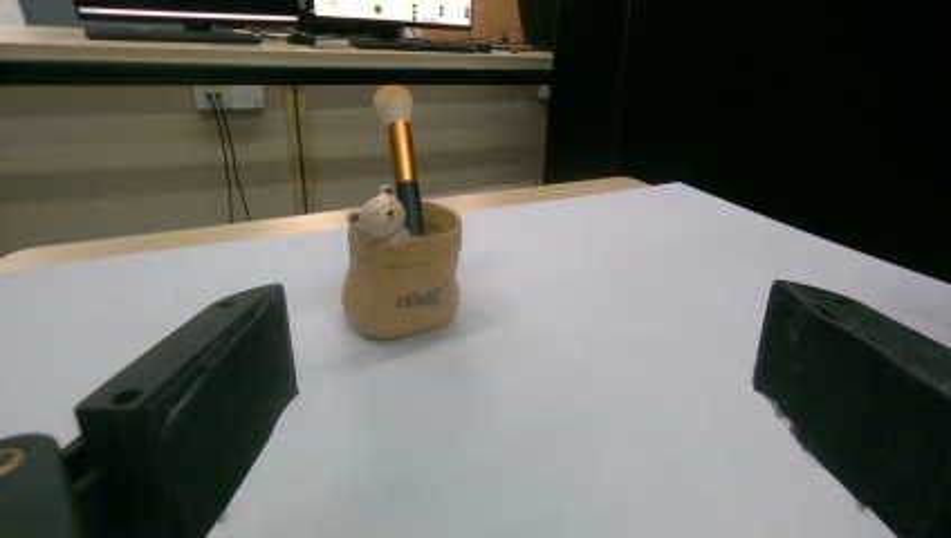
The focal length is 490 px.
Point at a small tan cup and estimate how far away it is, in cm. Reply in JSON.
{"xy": [400, 285], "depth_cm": 31.9}
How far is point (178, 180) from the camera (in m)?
1.354
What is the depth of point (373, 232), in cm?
29.5
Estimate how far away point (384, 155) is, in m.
1.687
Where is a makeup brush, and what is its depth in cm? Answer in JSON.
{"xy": [391, 97], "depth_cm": 35.4}
